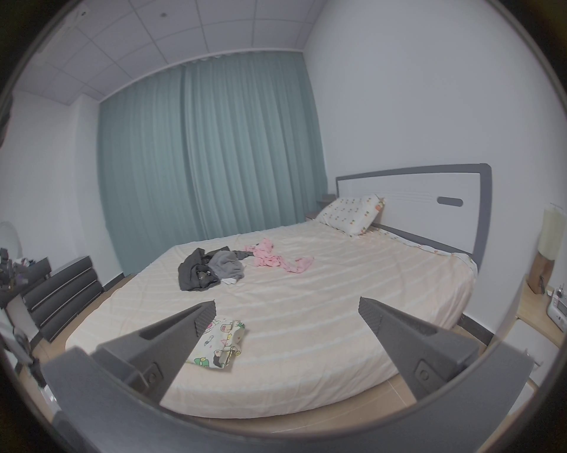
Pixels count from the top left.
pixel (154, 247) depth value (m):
1.75
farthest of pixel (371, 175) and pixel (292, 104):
pixel (292, 104)
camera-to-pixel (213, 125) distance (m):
1.56
